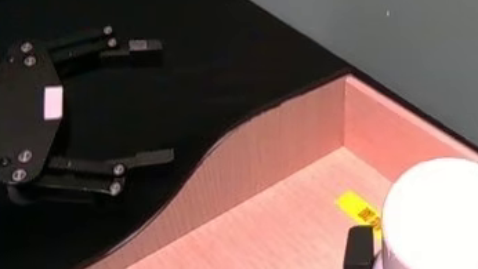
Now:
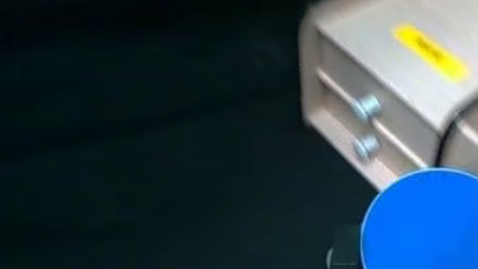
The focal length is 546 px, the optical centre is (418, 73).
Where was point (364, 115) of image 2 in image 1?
out of view
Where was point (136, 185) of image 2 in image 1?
out of view
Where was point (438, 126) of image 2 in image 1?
out of view
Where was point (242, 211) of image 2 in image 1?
out of view
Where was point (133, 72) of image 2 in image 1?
out of view
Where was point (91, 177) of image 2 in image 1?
out of view
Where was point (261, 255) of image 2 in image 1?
out of view
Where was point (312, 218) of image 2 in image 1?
out of view
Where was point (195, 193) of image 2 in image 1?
out of view
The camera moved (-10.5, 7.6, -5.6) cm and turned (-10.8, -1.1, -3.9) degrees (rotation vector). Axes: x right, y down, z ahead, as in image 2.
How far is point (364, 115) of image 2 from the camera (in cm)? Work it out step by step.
In image 1: out of view, so can't triangulate
Depth by eye ≈ 30.6 cm
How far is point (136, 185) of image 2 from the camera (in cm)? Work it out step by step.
In image 1: out of view, so can't triangulate
Depth by eye ≈ 31.9 cm
